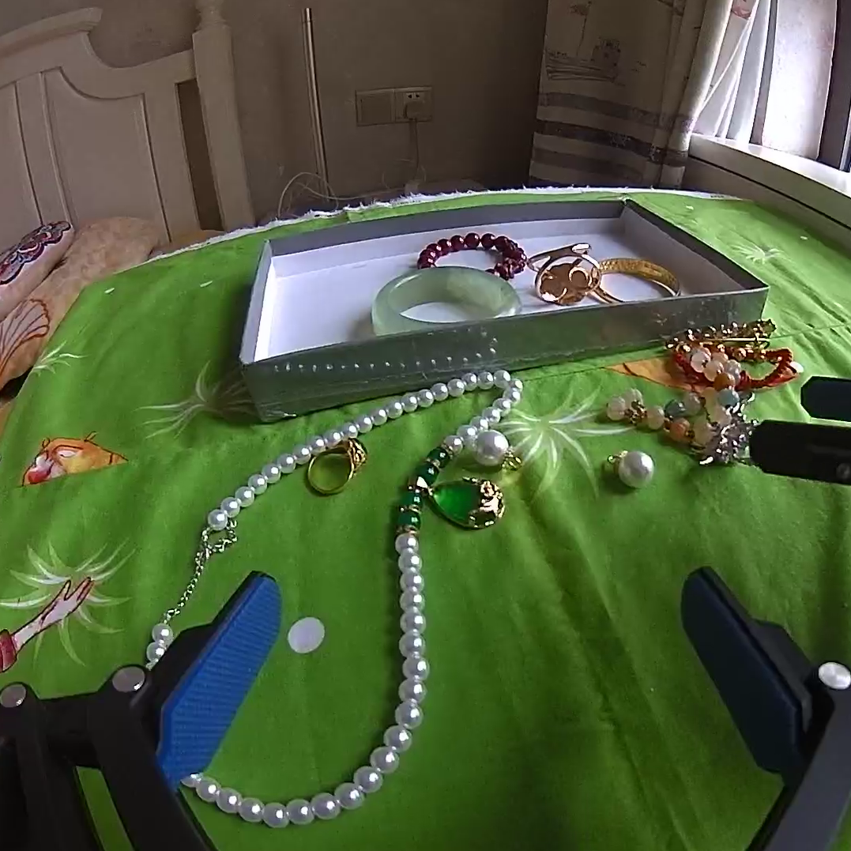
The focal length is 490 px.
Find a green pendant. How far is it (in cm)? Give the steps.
Position in the image: (468, 502)
Edge pixels: (438, 511), (502, 496)
Span in the image = √((502 − 438)² + (511 − 496)²) = 66 px
Actual span ≈ 2.3 cm
Depth = focal length × actual span / span in the image = 490 × 2.3 / 66 = 17.1 cm
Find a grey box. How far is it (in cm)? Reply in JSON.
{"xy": [288, 385], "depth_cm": 19.4}
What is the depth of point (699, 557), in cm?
15.5
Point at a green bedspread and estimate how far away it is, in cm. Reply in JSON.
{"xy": [578, 791], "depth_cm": 10.2}
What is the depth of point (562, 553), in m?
0.157
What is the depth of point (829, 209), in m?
0.440
